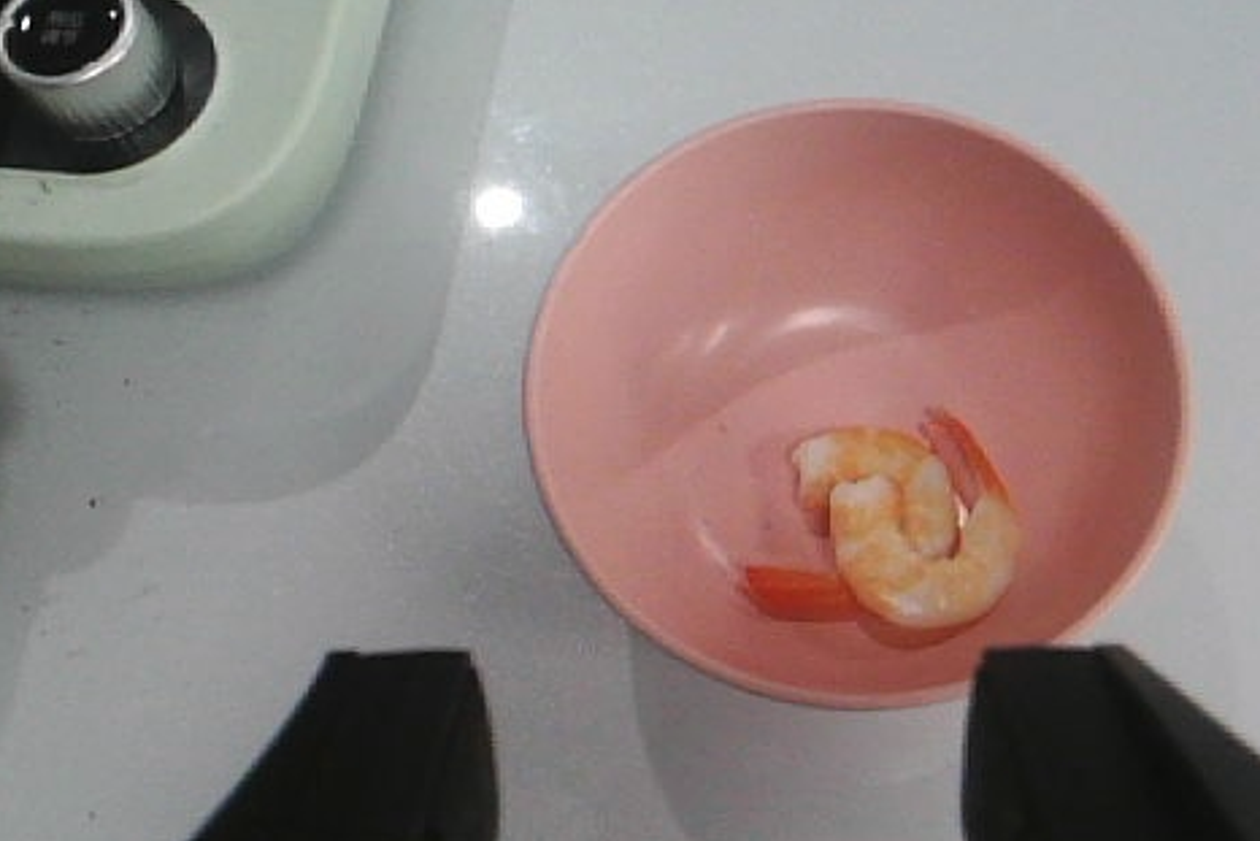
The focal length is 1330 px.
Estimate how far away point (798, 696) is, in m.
0.247
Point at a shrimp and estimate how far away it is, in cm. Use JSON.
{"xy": [917, 571], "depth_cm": 29.3}
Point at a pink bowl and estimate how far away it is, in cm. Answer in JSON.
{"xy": [823, 266], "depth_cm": 32.1}
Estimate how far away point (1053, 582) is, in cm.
27.7
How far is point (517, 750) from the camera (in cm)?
30.5
